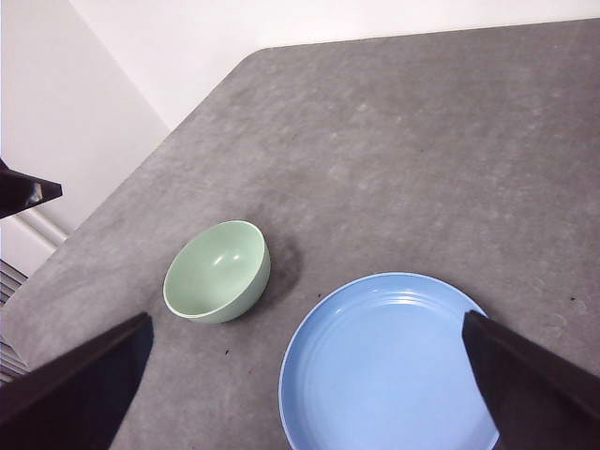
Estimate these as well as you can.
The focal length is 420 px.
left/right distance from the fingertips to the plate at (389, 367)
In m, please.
Around 0.075m to the right.
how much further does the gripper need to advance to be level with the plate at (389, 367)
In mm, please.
About 210mm along the axis.
